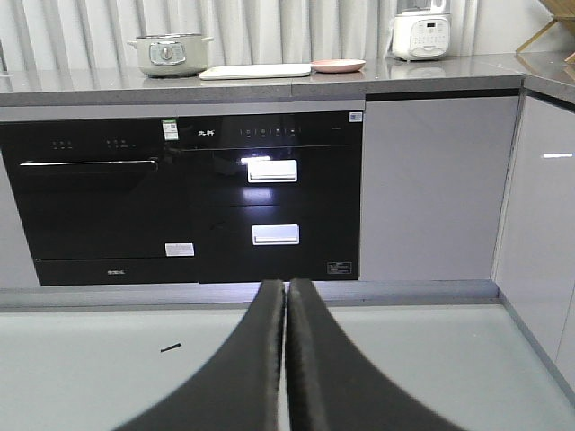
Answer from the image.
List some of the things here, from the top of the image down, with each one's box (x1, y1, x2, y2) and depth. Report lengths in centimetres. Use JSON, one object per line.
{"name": "white rice cooker", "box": [392, 0, 450, 61], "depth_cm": 166.1}
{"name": "silver cooking pot", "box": [127, 33, 213, 77], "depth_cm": 152.1}
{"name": "pink plate", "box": [311, 59, 366, 74], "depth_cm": 150.7}
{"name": "white cutting board", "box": [199, 64, 311, 80], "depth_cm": 156.3}
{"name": "black built-in oven", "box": [0, 111, 362, 286], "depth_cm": 150.8}

